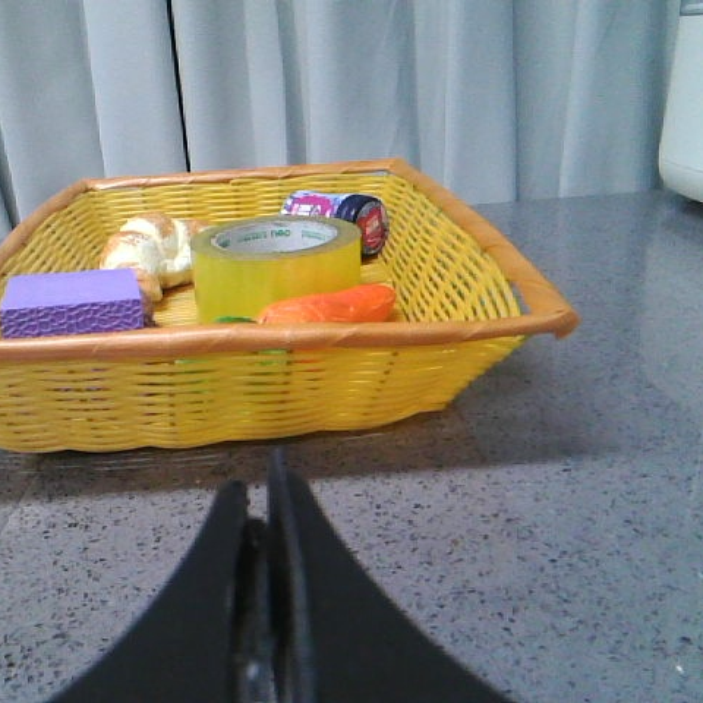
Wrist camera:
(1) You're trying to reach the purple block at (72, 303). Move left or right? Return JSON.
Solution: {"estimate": "left"}
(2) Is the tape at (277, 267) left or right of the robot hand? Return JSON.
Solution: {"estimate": "right"}
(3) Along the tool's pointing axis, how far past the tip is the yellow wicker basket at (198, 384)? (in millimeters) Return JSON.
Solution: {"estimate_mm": 158}
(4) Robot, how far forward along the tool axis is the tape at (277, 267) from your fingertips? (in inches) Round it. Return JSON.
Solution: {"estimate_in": 12}
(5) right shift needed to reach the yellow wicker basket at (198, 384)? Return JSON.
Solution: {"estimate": false}
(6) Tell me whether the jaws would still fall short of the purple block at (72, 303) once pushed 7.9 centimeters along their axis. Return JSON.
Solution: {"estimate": true}
